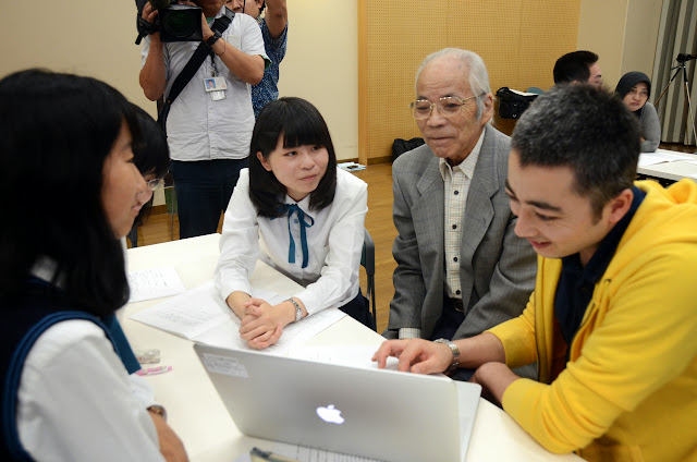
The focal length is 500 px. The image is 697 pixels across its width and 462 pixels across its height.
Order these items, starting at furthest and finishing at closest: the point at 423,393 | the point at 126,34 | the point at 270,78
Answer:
the point at 126,34, the point at 270,78, the point at 423,393

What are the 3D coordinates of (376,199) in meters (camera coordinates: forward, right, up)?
(5.09, 0.28, 0.31)

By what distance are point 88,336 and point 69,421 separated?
4.2 inches

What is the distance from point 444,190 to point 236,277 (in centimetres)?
77

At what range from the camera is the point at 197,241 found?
2059mm

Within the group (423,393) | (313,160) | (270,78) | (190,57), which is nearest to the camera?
(423,393)

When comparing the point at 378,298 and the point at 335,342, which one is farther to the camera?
the point at 378,298

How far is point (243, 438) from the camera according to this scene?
0.97 meters

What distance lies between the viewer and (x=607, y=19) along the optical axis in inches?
283

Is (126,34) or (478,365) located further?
(126,34)

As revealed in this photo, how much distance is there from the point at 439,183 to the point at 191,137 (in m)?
1.19

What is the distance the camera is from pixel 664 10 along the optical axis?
6793mm

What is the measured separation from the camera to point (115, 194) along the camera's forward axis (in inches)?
28.9

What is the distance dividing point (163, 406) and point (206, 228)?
4.75ft

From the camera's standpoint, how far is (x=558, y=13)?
7543 mm

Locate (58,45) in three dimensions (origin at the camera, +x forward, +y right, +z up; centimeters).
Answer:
(397, -230, 147)

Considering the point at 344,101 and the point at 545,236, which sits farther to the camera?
the point at 344,101

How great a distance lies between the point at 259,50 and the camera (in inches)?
90.2

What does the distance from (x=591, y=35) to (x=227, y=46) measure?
23.3ft

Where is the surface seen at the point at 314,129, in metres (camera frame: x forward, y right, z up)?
(1.64, -0.11, 0.33)

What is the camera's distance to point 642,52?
705cm

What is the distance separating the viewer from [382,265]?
3578 millimetres

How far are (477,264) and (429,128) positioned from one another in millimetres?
475
